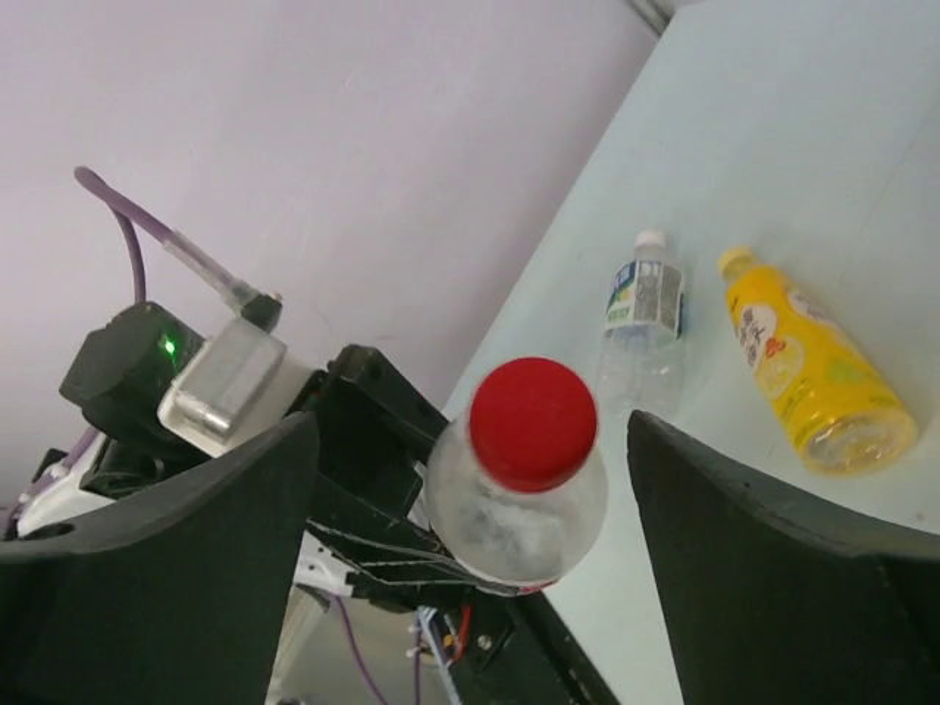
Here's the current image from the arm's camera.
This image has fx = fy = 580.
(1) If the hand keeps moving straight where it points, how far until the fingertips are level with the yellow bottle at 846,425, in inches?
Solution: ~4.1 inches
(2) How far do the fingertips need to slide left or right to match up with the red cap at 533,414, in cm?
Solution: Right 1.7 centimeters
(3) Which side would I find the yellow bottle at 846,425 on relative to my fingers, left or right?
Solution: Right
